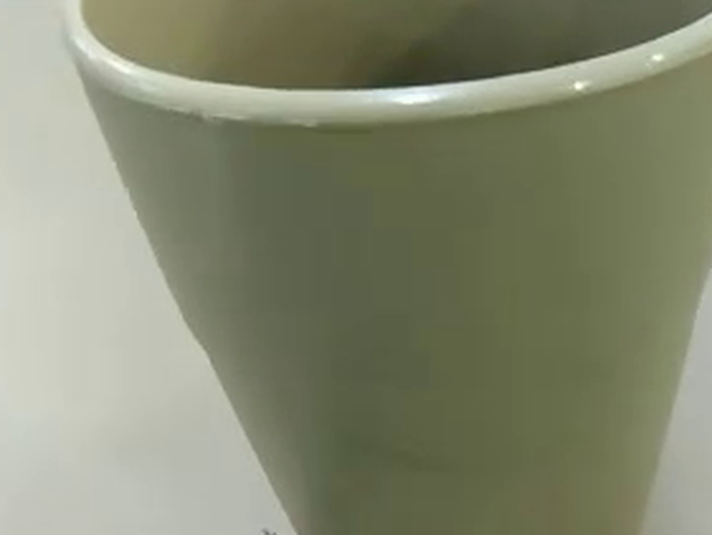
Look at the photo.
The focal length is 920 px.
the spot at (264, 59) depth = 14.7 cm
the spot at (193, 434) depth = 26.3 cm
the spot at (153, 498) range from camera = 24.7 cm
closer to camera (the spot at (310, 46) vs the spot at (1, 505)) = the spot at (310, 46)
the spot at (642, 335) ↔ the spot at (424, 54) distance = 7.4 cm
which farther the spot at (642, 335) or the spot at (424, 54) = the spot at (424, 54)
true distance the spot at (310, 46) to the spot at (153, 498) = 14.7 cm
